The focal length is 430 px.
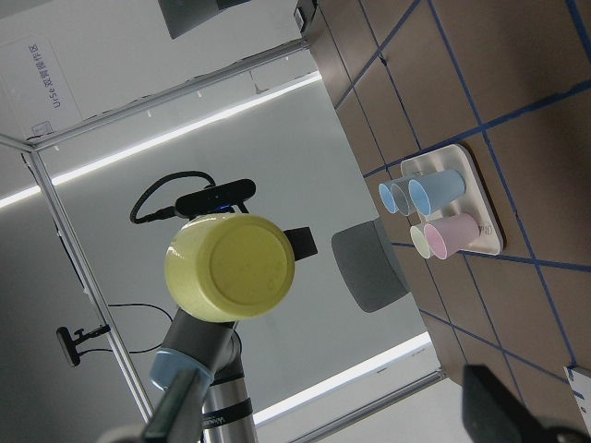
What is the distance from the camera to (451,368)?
52.37 inches

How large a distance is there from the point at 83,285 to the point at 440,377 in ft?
3.865

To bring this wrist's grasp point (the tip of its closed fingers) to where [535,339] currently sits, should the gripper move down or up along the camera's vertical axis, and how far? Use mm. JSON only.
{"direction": "down", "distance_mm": 162}

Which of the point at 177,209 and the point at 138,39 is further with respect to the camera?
the point at 138,39

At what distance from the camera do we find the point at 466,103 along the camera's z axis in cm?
71.0

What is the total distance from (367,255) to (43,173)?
1411mm

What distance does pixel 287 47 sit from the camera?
1.400 metres

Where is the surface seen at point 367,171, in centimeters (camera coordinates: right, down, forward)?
(21.6, -15.7, 133.5)

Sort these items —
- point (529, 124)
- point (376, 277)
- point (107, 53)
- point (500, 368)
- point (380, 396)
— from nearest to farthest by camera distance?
point (529, 124) < point (500, 368) < point (380, 396) < point (376, 277) < point (107, 53)

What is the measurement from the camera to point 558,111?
1.750ft

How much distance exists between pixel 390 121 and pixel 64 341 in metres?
1.110

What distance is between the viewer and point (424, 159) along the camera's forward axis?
3.039 feet

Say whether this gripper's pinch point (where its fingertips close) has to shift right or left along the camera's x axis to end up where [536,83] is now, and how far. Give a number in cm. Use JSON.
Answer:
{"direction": "right", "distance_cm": 29.5}

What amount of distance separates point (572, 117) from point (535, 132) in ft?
0.234

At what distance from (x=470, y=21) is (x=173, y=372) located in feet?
2.055

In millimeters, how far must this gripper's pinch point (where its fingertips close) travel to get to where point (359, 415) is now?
1420

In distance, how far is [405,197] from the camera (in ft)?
2.987

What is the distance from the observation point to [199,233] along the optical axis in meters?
0.368

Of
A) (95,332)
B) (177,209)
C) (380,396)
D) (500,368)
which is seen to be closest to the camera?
(177,209)

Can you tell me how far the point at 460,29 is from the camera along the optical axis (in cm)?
64.6

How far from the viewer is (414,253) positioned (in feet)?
4.022

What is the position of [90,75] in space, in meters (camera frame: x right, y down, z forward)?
(-1.267, -0.895, 2.618)

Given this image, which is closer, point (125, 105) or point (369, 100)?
point (369, 100)

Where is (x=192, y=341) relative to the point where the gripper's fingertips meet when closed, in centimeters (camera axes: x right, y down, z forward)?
(-14.2, 9.1, 37.2)

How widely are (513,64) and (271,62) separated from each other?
0.995 m

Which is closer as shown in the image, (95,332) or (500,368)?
(500,368)

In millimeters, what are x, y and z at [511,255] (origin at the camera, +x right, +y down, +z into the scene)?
(381, 60, 766)
